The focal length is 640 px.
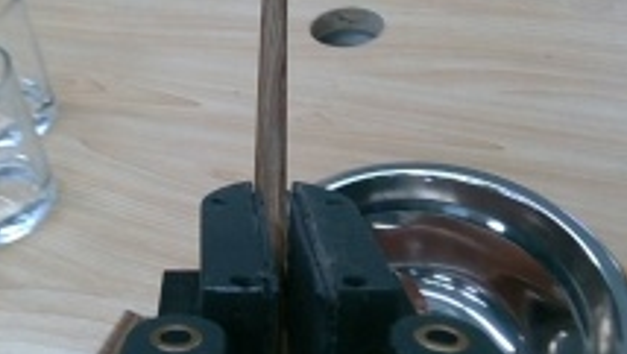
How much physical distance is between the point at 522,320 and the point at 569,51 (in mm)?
212

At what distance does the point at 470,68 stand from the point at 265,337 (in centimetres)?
34.9

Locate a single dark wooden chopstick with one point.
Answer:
[273,65]

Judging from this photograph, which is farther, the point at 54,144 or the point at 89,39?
the point at 89,39

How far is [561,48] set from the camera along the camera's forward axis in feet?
1.339

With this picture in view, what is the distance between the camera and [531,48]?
41.1cm

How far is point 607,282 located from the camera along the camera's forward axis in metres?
0.227

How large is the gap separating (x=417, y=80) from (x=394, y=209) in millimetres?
144

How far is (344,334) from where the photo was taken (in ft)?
0.248

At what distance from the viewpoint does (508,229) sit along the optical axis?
261 mm

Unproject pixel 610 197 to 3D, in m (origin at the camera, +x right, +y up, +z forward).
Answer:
(0.137, -0.010, 0.322)

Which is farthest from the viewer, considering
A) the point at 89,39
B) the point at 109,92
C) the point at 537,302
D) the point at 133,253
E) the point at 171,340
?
the point at 89,39

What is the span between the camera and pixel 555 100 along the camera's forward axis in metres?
0.374

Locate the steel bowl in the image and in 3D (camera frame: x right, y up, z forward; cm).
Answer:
[505,270], at (7.3, -3.7, 26.1)

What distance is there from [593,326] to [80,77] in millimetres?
342

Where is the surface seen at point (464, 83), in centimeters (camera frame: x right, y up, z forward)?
(8.6, 5.4, 39.0)

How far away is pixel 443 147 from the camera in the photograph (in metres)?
0.352

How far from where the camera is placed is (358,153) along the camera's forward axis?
352 millimetres

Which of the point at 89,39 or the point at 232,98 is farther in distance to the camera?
the point at 89,39
